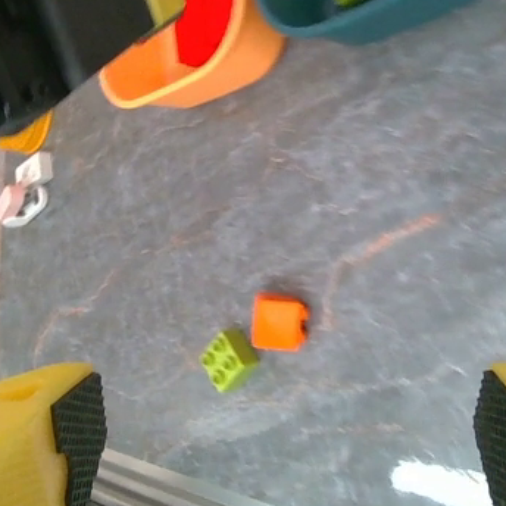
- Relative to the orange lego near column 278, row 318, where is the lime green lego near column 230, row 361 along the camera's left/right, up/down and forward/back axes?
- 3.5 centimetres to the left, 3.6 centimetres down, 2.3 centimetres forward.
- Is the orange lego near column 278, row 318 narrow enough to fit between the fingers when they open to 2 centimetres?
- No.
